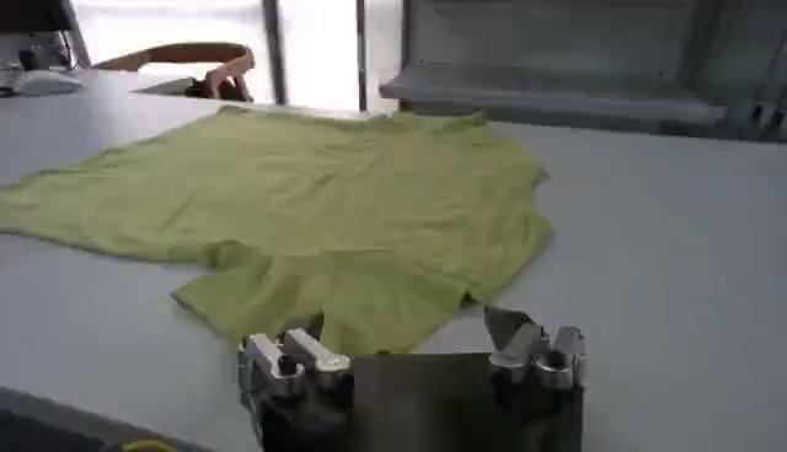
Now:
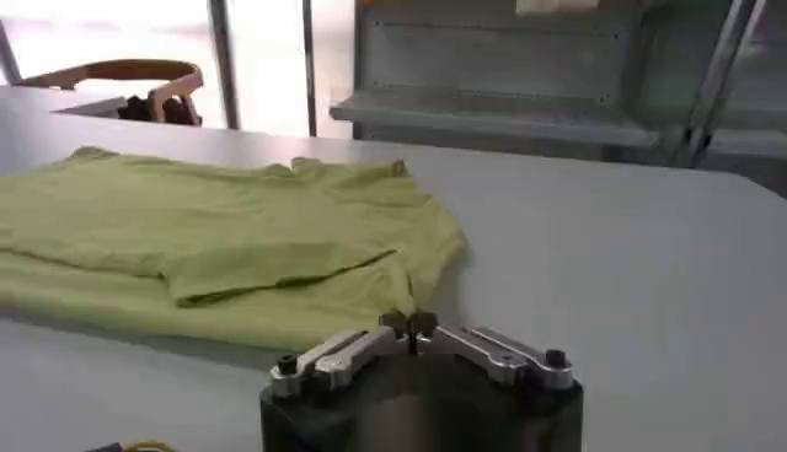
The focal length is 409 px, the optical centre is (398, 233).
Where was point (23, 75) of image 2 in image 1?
[93, 61]
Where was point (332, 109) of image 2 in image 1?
[381, 88]
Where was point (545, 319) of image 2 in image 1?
[616, 277]
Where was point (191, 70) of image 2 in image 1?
[243, 52]
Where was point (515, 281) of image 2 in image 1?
[584, 243]
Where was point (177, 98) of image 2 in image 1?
[231, 80]
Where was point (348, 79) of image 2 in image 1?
[396, 58]
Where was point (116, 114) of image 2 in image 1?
[183, 94]
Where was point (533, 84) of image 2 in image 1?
[587, 59]
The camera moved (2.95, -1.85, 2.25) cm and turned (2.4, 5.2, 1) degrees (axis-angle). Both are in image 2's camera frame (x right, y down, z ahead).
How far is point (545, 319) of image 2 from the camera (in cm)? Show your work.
Same point in image 1: (616, 277)
Lens distortion: small
Corrected for the turn = (616, 277) rotated by (-2.4, -5.2, -1) degrees = (572, 289)
Shift in y = 289 - 319 = -30 px
Pixels from centre = 289 - 233 = 56 px
Depth = (focal length * move down - pixels from centre * move ahead) / shift = (409 * (-1.85) - 56 * 2.25) / (-30) = (-756.65 - 126) / (-30) = -882.65 / (-30) = 29.4 cm
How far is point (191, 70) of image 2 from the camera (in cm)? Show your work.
Same point in image 1: (243, 52)
Lens distortion: small
Corrected for the turn = (243, 52) rotated by (-2.4, -5.2, -1) degrees = (199, 69)
Shift in x = 199 - 191 = 8 px, too small to triangulate
Depth by eye: about 174.3 cm
